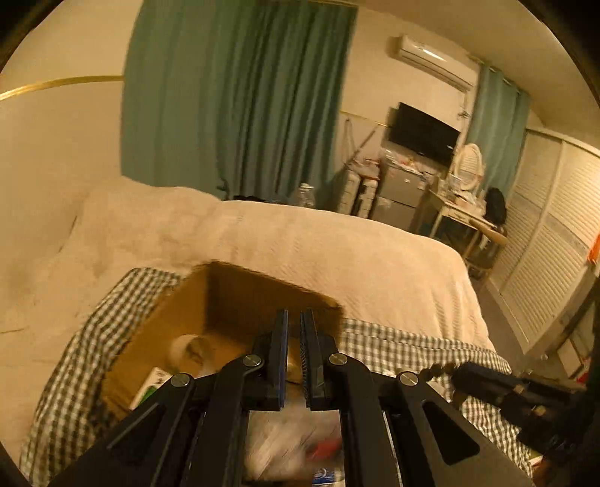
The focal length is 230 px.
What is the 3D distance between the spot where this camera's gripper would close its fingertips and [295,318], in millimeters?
222

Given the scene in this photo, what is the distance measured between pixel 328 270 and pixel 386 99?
2.063 metres

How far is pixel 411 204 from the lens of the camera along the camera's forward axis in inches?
72.57

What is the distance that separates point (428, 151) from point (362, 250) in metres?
1.969

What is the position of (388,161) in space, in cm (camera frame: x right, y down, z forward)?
(85.3, -83.6, 178.5)

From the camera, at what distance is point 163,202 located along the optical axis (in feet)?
2.105

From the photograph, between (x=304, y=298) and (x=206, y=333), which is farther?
(x=206, y=333)

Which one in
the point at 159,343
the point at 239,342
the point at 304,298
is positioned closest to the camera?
the point at 159,343

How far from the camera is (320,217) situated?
2.196ft

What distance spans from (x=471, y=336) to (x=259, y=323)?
0.552m

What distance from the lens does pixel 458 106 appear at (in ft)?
4.894

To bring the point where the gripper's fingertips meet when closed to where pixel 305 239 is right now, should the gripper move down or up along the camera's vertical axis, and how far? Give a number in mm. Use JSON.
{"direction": "up", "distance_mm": 76}

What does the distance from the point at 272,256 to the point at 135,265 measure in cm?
32.6

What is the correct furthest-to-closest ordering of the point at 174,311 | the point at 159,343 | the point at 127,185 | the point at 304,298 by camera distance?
the point at 127,185
the point at 304,298
the point at 174,311
the point at 159,343

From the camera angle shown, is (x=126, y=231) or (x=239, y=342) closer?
(x=239, y=342)

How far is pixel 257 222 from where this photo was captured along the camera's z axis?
60.4 centimetres

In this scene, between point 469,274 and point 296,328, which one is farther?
point 469,274

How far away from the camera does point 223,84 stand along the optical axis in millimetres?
1387

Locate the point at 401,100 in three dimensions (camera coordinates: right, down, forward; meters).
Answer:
(1.036, -1.474, 1.632)

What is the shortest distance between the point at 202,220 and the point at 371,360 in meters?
0.534

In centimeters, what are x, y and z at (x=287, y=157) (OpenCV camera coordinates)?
(-4.2, -98.1, 214.4)

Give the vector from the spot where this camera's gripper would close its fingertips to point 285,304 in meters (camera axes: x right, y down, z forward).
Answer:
(-0.008, 0.036, 0.208)

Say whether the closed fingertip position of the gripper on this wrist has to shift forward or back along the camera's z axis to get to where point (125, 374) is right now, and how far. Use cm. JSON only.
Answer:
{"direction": "forward", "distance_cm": 5.6}

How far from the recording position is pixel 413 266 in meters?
0.579

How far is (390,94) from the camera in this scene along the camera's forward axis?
1.625 m

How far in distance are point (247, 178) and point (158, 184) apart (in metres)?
1.310

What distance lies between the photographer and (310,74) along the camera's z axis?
1680mm
